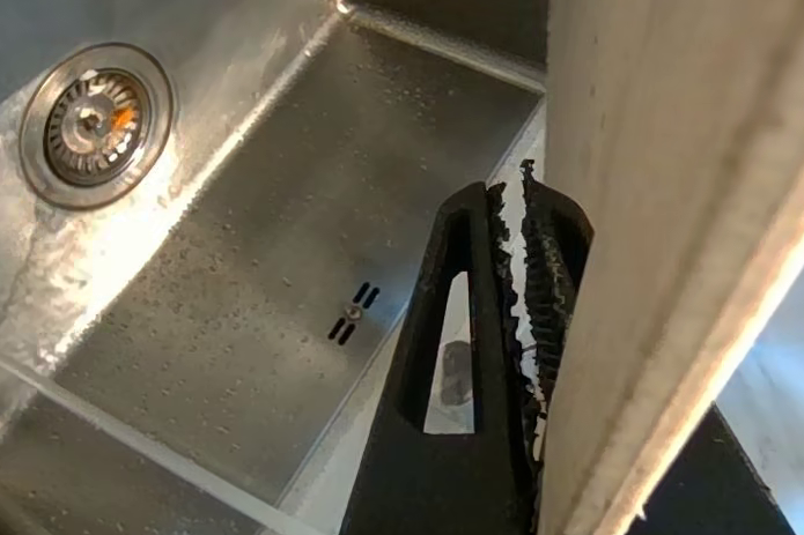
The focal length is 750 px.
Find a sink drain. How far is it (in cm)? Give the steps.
Position in the image: (97, 119)
Opposite edges: (57, 203), (135, 47)
Span in the image = sqrt((135 - 57)^2 + (203 - 47)^2) = 174 px
True span: about 11.4 cm
Depth = focal length * true span / span in the image = 750 * 11.4 / 174 = 49.1 cm
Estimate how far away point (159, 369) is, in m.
0.529
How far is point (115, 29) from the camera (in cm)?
46.6
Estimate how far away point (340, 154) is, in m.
0.595
